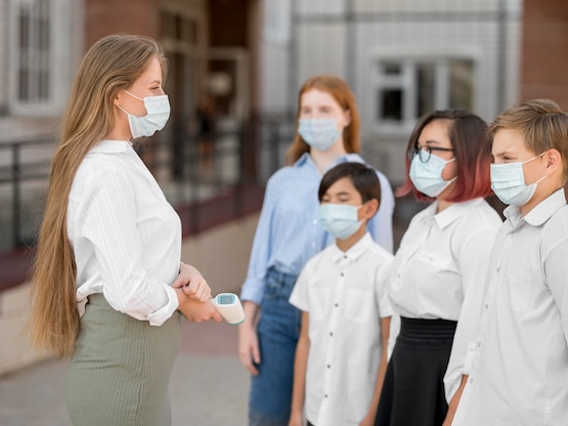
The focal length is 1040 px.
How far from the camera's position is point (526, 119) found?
130 inches

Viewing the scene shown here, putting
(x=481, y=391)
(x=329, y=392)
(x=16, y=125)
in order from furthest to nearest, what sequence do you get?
(x=16, y=125) → (x=329, y=392) → (x=481, y=391)

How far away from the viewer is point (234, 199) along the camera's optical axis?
14.2 metres

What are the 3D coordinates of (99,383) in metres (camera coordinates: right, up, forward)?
(-0.56, -0.52, 3.14)

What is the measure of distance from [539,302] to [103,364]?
1.34 m

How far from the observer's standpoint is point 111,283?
3.02 meters

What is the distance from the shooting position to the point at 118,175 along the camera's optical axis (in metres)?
3.07

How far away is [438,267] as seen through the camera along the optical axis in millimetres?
3759

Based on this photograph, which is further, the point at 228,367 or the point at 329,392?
the point at 228,367

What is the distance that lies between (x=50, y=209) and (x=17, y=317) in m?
5.28

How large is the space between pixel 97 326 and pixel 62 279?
0.59 feet

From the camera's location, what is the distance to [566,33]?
14.4 m

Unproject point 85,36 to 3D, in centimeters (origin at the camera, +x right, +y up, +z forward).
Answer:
(-282, 251, 1471)

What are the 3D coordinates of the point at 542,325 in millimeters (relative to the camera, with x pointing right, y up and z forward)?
(786, -340, 3148)

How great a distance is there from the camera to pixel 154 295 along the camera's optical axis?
9.97ft

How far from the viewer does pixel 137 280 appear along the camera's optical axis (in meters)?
3.01

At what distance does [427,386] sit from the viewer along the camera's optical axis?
150 inches

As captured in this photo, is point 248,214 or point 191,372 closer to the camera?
point 191,372

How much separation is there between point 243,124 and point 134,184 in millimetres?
16334

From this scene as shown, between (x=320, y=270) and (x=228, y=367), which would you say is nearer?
(x=320, y=270)

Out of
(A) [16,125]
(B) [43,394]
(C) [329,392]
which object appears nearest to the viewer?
(C) [329,392]

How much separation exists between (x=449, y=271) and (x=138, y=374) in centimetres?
123

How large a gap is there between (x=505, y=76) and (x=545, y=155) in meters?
21.6
